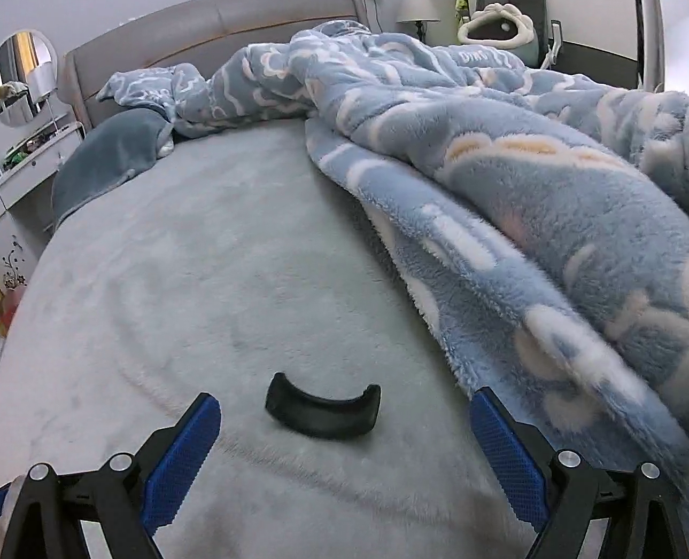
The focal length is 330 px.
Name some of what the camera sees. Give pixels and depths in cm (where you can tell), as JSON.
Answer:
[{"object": "white dresser", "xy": [18, 170]}, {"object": "rumpled blue patterned blanket", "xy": [532, 196], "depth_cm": 13.3}, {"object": "grey-blue pillow", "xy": [109, 154], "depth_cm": 64.8}]

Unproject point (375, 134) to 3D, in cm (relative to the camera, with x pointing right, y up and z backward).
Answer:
(2.7, 12.8, -27.0)

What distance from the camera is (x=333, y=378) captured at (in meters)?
0.17

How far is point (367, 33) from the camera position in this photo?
1.10 metres

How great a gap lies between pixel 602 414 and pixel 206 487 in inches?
6.81

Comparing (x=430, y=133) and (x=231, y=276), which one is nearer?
(x=430, y=133)

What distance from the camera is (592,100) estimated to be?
0.693 ft

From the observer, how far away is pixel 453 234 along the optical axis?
0.16m

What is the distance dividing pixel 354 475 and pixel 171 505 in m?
0.08

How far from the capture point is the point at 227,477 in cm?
12.8

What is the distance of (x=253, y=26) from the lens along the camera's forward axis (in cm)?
118.4

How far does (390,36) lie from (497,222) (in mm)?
626

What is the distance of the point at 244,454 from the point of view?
0.14m

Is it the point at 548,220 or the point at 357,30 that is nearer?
the point at 548,220

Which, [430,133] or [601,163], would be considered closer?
[601,163]

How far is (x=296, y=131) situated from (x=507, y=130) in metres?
0.50

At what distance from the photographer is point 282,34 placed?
125.1 centimetres

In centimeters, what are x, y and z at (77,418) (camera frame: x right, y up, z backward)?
(-19.1, -9.5, -15.9)
